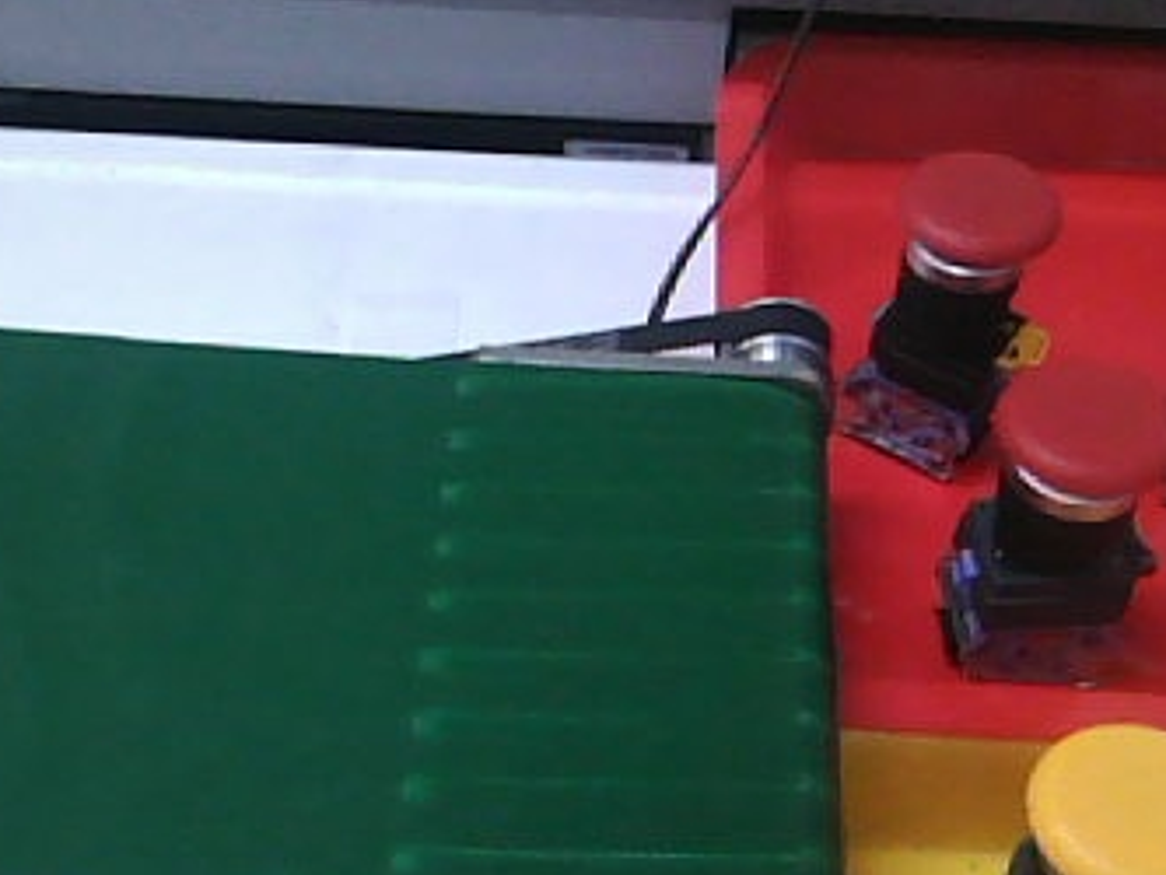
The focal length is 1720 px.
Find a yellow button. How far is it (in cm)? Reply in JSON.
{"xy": [1143, 827], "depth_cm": 29.7}
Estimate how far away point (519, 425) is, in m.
0.370
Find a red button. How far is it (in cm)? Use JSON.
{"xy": [978, 208], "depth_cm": 40.2}
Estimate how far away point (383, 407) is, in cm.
37.3
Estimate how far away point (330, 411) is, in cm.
37.2
